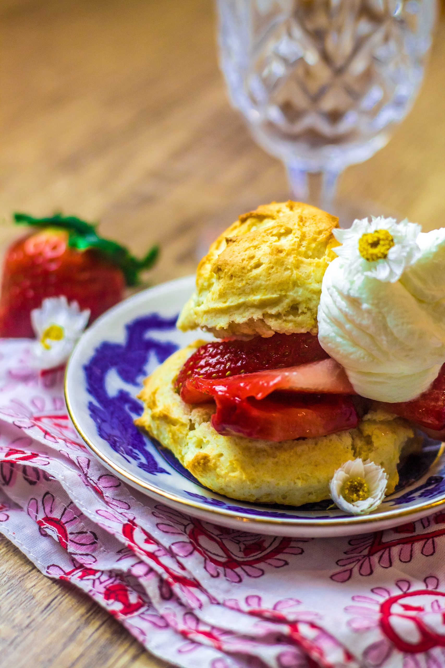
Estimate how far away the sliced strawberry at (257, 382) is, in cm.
33.5
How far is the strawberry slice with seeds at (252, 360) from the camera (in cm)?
34.3
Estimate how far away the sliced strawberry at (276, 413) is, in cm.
33.3
